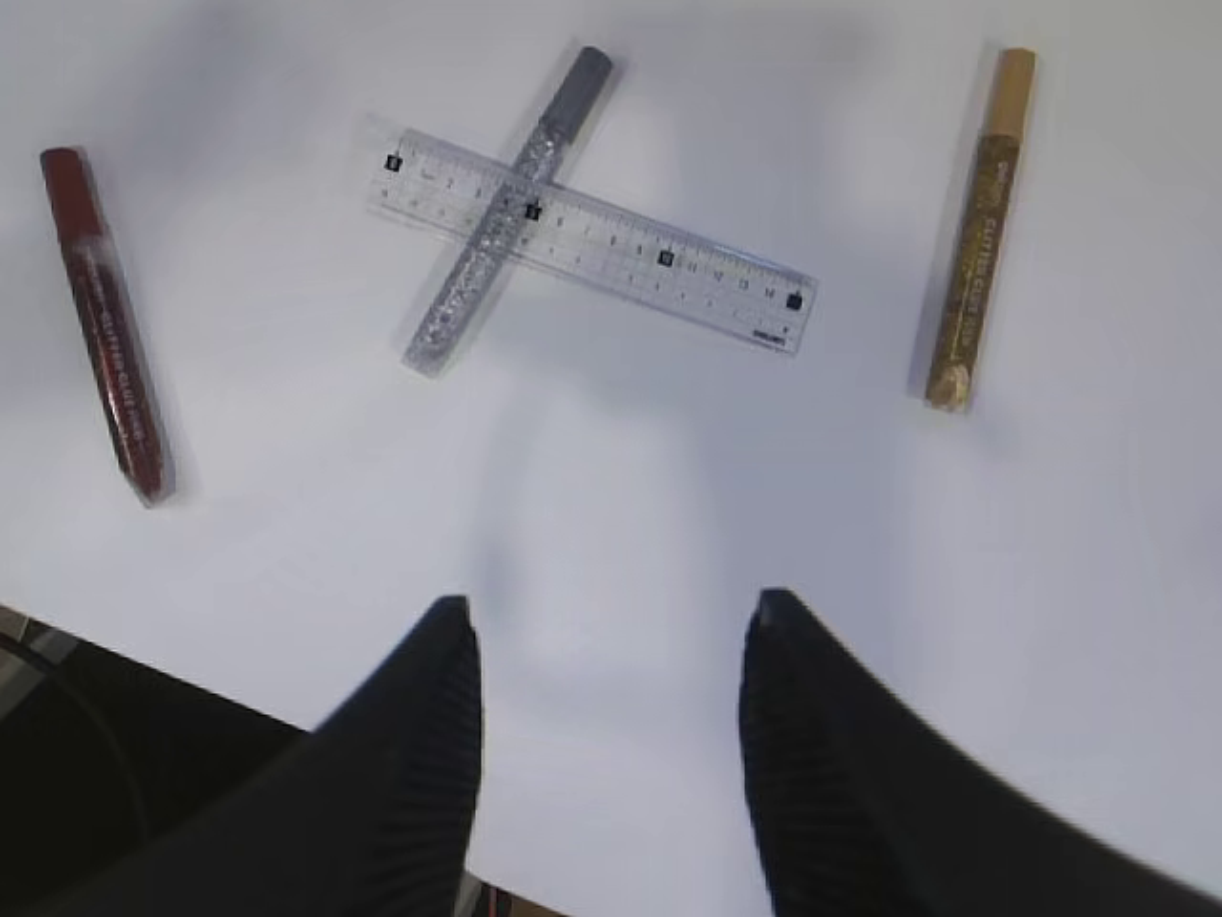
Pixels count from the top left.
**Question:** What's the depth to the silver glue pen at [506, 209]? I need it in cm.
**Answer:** Roughly 33.9 cm.

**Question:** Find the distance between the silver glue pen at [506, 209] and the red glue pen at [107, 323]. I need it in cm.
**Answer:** Roughly 14.5 cm.

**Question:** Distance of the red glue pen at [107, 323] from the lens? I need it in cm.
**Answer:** Roughly 33.1 cm.

